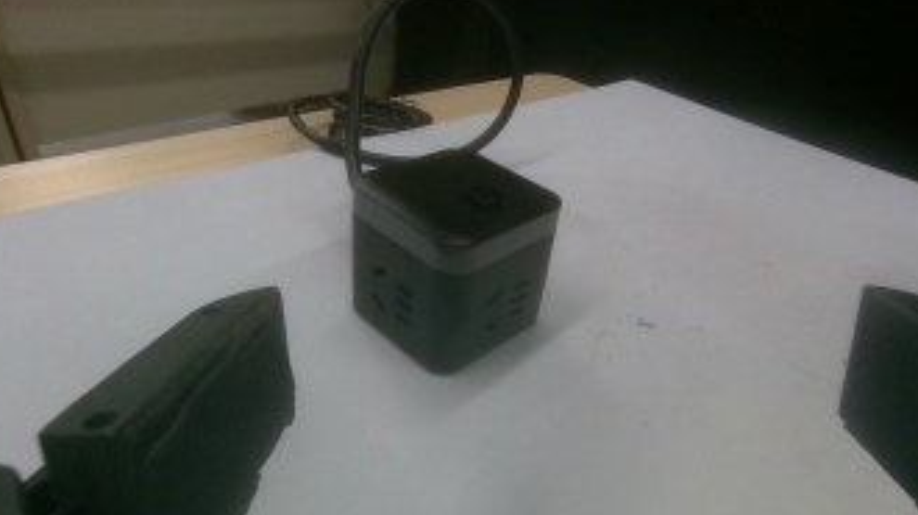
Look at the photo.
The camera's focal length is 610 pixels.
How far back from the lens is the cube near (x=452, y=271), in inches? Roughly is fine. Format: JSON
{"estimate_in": 8}
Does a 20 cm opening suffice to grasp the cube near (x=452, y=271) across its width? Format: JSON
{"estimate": true}
